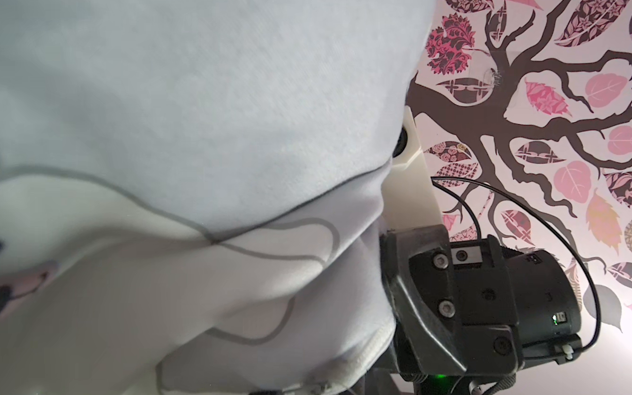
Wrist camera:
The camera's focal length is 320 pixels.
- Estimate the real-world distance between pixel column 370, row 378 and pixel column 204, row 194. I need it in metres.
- 0.064 m
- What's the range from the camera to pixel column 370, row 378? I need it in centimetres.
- 8.6 cm
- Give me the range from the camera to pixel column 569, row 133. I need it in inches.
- 19.2 in
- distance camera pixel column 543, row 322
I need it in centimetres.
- 18.5 cm
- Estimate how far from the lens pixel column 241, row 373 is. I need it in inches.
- 3.1 in
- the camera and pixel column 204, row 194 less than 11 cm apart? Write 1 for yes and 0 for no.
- 1
